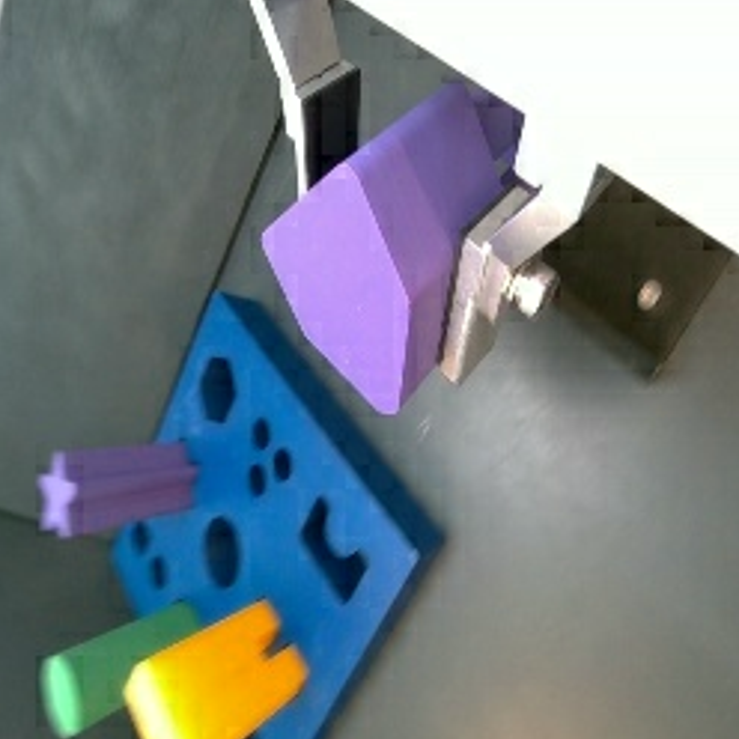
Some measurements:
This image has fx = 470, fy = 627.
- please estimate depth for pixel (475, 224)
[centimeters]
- Depth: 12.1 centimeters.
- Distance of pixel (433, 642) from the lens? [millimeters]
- I'd estimate 330 millimeters.
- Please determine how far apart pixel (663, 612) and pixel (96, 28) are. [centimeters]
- Approximately 50.0 centimeters.
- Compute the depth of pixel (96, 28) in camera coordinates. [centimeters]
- That's 36.3 centimeters.
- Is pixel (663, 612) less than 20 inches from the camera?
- yes
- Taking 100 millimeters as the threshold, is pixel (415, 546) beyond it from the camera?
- yes
